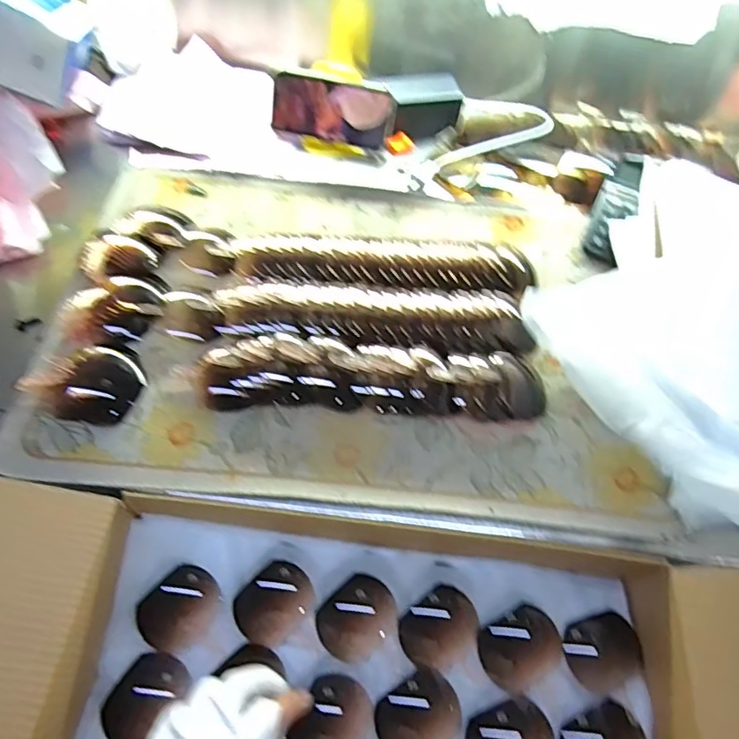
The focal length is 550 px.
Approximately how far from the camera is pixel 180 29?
30.13 inches

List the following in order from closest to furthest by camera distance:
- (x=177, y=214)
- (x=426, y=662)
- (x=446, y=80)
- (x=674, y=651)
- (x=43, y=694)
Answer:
1. (x=43, y=694)
2. (x=674, y=651)
3. (x=426, y=662)
4. (x=177, y=214)
5. (x=446, y=80)

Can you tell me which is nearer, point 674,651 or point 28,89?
point 674,651

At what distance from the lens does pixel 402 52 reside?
2.665 ft

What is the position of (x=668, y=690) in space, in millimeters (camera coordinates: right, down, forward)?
(230, 247, 420)

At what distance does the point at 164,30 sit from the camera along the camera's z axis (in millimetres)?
767

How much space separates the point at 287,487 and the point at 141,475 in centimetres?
12.3

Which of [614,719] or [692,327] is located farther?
[692,327]

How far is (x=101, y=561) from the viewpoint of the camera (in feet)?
1.365

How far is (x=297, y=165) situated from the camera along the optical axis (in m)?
0.686

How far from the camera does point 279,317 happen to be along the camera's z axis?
1.771 ft

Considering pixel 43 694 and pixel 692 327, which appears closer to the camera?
pixel 43 694

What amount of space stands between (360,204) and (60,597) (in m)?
0.486

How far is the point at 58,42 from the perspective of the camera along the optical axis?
0.606 metres

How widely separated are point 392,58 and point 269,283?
1.664 feet

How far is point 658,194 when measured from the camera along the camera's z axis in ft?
2.019

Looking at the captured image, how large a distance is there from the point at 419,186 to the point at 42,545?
0.546 meters

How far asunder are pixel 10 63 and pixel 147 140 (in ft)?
0.514

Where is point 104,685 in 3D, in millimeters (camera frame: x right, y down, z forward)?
(-207, 247, 426)

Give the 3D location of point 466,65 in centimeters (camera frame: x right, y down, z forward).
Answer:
(13.6, -42.3, 76.0)

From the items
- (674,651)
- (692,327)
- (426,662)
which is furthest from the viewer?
(692,327)

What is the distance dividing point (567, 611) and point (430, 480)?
0.522 ft

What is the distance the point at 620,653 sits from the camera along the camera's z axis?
460 mm
